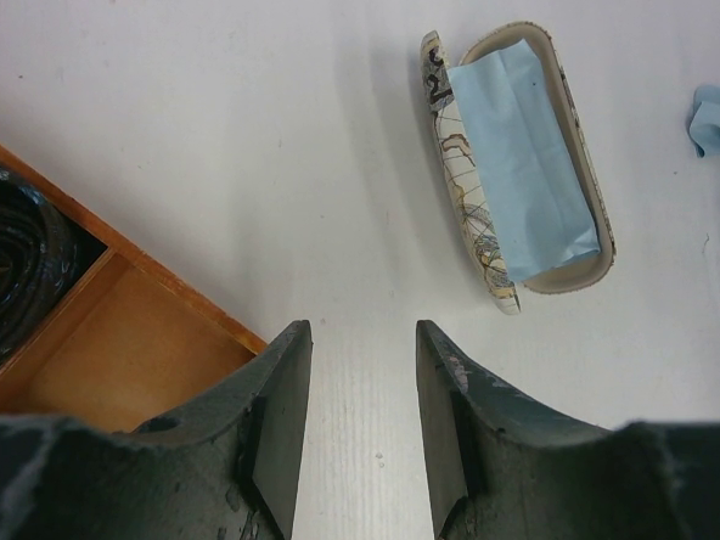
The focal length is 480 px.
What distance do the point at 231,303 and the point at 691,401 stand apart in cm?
32.6

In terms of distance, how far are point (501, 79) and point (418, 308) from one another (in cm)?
14.5

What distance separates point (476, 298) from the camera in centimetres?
28.9

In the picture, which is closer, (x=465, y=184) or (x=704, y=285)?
(x=465, y=184)

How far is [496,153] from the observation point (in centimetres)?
29.0

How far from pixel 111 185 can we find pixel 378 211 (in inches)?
5.53

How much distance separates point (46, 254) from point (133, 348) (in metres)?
0.075

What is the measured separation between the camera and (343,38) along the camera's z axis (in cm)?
28.1

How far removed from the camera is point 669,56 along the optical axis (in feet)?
1.184

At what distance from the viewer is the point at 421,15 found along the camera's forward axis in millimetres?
298

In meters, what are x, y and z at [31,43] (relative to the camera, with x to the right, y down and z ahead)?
(-0.160, -0.110, 0.231)

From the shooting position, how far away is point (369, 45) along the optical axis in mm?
285

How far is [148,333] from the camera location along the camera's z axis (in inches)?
9.15

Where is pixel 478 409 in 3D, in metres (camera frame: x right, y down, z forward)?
(0.020, 0.023, 0.079)

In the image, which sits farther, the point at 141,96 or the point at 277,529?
the point at 141,96

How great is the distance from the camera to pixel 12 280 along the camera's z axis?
0.613 ft

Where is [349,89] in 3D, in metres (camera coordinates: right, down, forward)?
(-0.006, -0.106, 0.279)

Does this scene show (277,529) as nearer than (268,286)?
Yes

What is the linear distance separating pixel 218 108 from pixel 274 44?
51 millimetres

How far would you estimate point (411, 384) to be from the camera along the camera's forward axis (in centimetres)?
27.2

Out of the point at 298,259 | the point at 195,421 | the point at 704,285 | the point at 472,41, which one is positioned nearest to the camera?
the point at 195,421

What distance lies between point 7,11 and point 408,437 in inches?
11.69

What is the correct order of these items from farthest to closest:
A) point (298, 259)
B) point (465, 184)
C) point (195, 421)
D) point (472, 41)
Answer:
1. point (472, 41)
2. point (298, 259)
3. point (465, 184)
4. point (195, 421)
